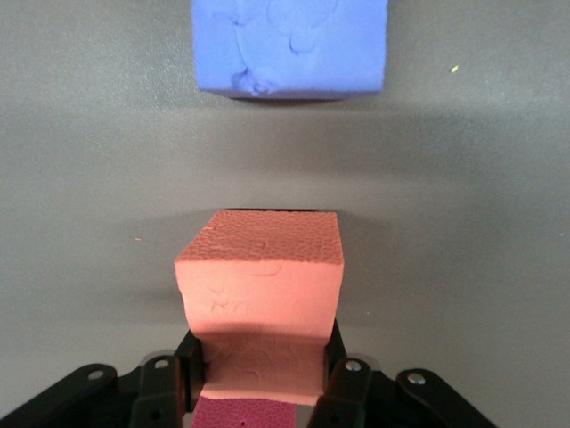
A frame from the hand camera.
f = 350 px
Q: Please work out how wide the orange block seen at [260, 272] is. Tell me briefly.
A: For the orange block seen at [260, 272], the width is 5.6 cm.
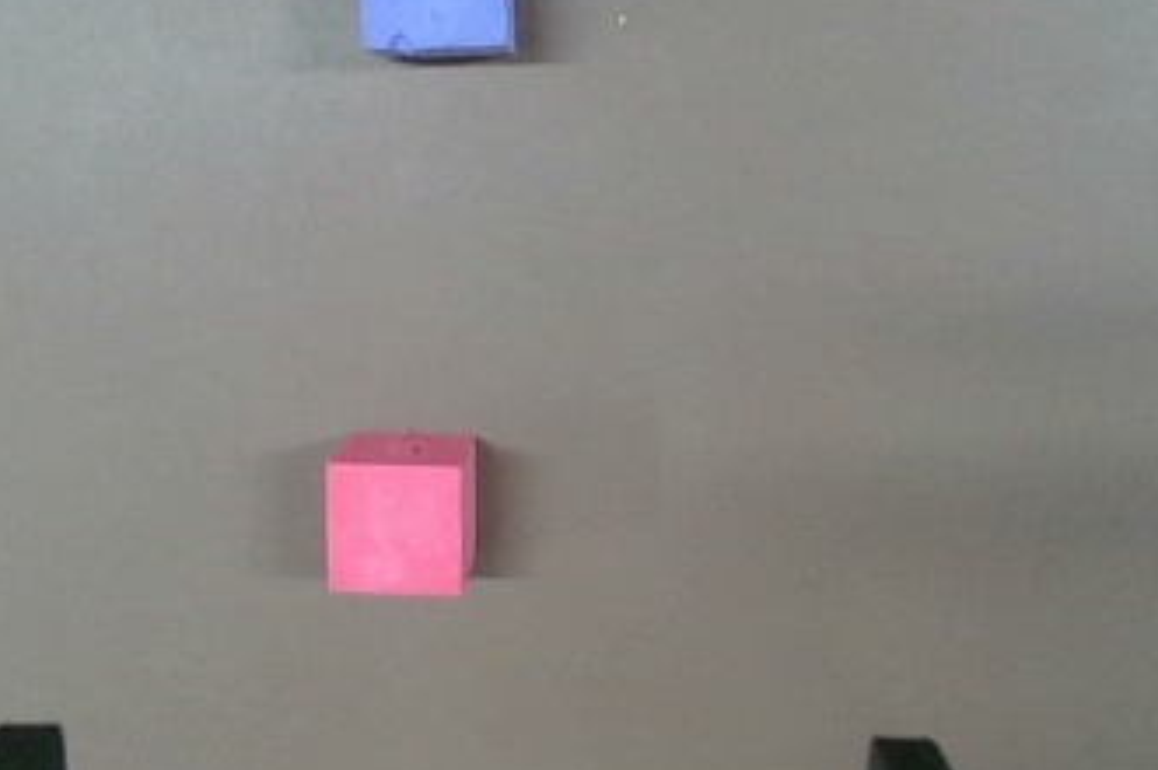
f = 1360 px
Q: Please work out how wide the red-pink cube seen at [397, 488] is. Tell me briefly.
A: For the red-pink cube seen at [397, 488], the width is 6.5 cm.
